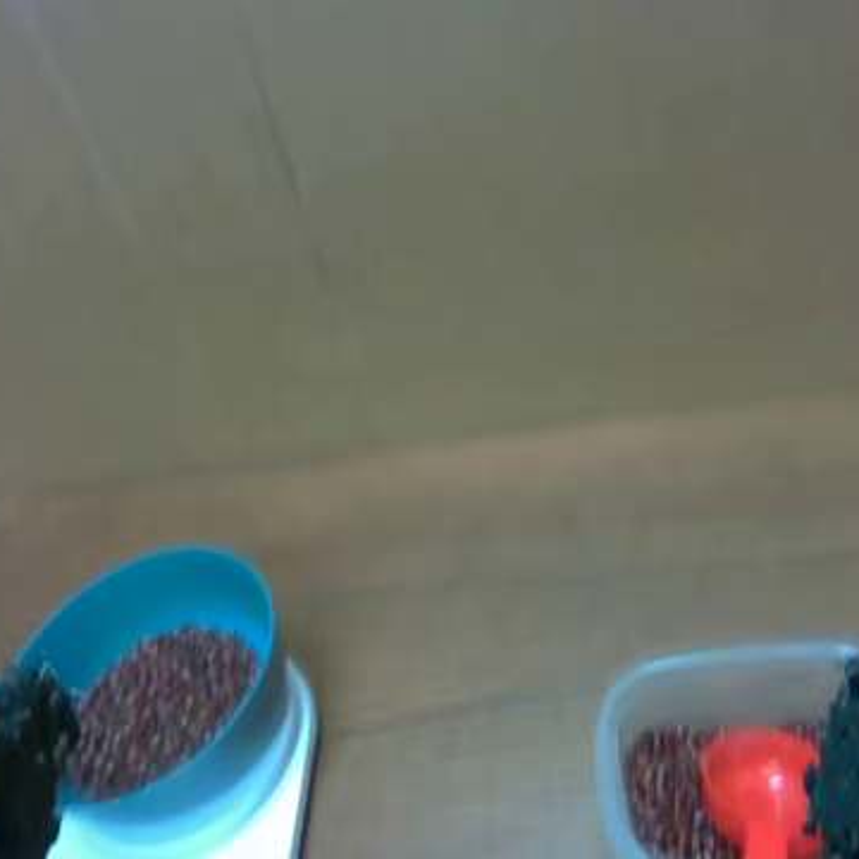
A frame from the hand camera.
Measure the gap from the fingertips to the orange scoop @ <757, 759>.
34.3 cm
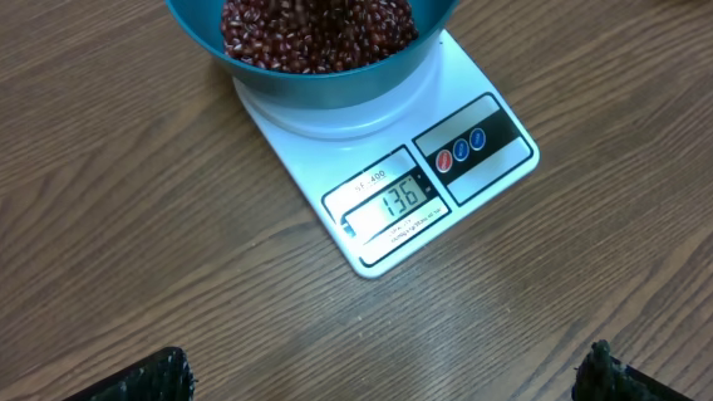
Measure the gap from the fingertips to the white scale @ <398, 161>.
19.2 cm
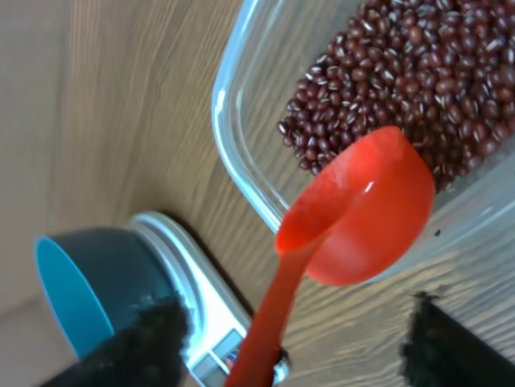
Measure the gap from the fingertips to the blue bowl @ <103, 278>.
24.9 cm
